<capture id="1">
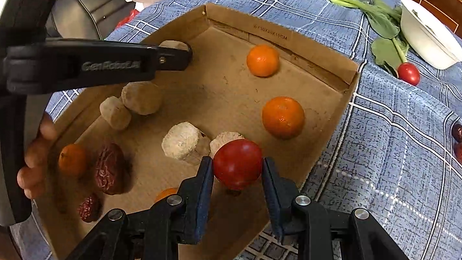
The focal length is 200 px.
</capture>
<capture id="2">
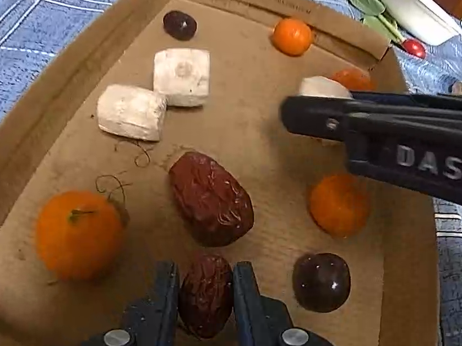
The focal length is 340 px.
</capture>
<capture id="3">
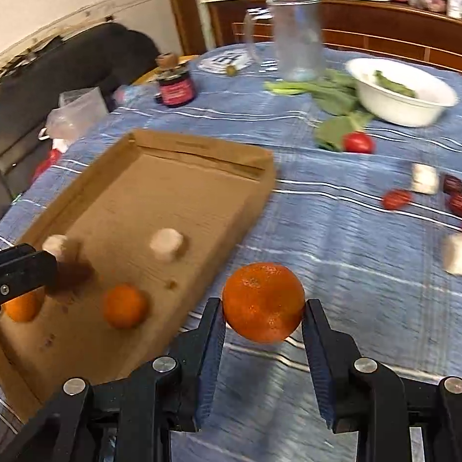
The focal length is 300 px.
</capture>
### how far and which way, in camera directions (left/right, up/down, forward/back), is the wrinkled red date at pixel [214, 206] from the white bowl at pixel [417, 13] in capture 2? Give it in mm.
Left: 266 mm; down: 228 mm; back: 195 mm.

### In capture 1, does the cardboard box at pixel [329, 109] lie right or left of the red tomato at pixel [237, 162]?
Right.

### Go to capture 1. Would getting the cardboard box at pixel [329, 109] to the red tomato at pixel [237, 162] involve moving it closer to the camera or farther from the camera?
Closer.

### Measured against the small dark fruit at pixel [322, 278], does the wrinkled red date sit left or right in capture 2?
Left.

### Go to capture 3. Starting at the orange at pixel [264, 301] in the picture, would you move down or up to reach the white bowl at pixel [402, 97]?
Up.

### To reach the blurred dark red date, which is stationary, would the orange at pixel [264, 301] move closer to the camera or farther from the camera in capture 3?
Farther.

